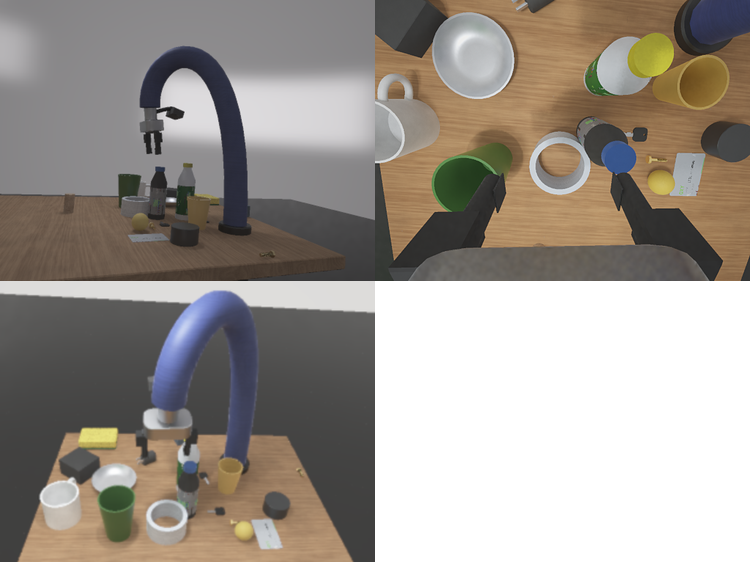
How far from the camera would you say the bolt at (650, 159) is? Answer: 325 mm
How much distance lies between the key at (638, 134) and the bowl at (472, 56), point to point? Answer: 299 mm
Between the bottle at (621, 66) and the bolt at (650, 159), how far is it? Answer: 216 mm
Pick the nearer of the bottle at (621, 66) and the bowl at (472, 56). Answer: the bottle
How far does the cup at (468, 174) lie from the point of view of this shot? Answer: 285 mm
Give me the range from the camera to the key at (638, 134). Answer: 325 mm
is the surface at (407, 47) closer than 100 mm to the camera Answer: no
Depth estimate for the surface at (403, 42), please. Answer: 243 mm
